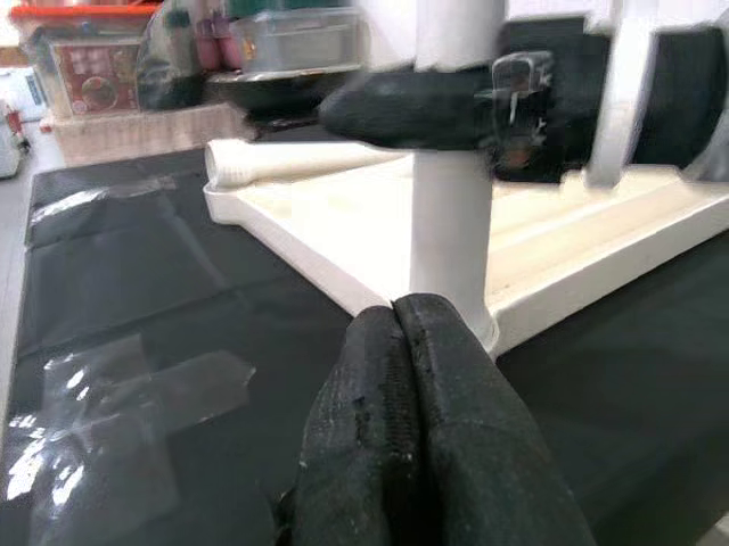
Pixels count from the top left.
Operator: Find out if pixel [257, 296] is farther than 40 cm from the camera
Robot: No
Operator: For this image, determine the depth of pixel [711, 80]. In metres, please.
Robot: 0.138 m
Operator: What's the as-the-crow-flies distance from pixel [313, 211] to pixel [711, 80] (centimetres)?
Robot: 31.7 cm
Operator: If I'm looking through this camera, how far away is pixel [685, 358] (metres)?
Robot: 0.268 m
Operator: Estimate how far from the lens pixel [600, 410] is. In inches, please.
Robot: 9.2 in
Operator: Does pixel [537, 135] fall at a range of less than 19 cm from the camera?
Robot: Yes
